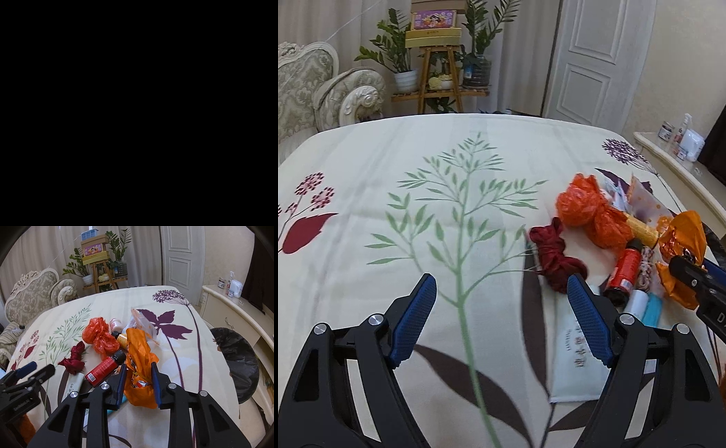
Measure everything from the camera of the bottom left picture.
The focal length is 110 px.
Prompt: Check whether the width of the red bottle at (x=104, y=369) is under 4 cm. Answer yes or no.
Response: yes

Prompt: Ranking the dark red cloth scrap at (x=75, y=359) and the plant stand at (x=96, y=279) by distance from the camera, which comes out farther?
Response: Farther: the plant stand

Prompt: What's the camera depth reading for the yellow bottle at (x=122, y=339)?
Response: The camera is 17.6 cm from the yellow bottle at (x=122, y=339).

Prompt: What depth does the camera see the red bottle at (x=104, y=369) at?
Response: Roughly 14.3 cm from the viewpoint.

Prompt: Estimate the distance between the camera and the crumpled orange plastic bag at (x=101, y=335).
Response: I'd estimate 17.4 cm.

